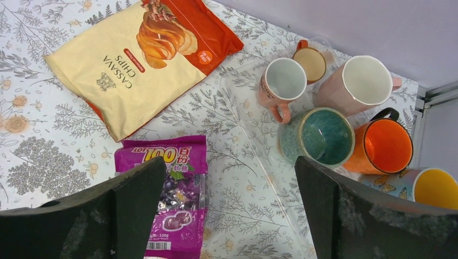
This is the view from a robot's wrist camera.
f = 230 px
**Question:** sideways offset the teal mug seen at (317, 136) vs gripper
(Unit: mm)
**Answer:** 159 millimeters to the right

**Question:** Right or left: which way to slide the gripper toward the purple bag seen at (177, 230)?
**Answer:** left

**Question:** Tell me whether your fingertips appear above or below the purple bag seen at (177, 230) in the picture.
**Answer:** above

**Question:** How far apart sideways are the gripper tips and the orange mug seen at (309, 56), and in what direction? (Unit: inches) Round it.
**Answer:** 5 inches to the right

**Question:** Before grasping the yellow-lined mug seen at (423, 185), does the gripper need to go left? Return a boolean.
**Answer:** false

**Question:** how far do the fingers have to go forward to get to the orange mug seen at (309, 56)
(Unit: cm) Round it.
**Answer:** 29 centimeters

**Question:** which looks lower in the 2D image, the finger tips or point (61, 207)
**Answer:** point (61, 207)

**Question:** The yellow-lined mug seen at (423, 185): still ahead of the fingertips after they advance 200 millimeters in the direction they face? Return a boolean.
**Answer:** false

